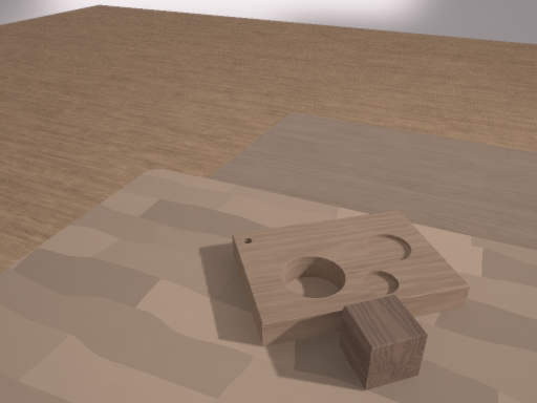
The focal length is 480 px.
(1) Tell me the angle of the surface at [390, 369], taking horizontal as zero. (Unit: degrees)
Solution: 90
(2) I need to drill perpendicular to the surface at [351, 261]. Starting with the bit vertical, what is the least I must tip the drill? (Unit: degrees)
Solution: 0
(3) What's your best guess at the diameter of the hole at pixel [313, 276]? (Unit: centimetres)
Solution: 4.6
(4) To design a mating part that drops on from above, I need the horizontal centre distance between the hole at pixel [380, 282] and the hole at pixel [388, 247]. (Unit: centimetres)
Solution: 4.4
